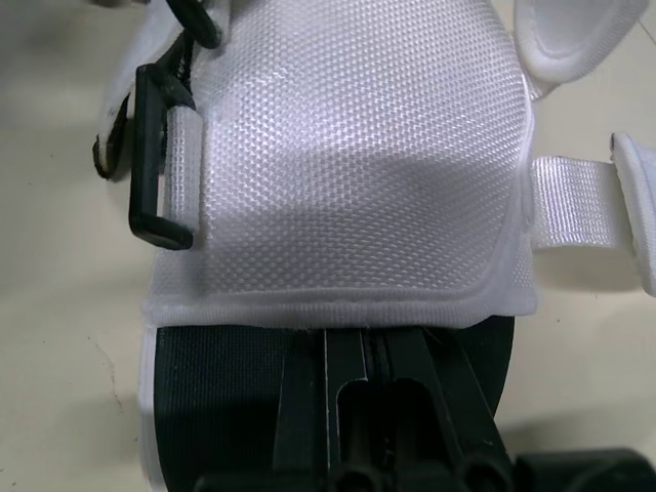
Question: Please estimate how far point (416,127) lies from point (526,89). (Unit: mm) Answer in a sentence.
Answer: From point (416,127) to point (526,89) it is 38 millimeters.

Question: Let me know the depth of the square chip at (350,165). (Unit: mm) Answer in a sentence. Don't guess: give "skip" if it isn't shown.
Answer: skip

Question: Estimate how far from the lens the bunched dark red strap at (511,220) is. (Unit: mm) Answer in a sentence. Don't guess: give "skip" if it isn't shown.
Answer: skip

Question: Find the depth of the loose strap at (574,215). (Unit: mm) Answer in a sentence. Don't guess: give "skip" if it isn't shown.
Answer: The z-distance from the camera to the loose strap at (574,215) is 105 millimeters.

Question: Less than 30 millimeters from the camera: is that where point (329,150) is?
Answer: Nope.

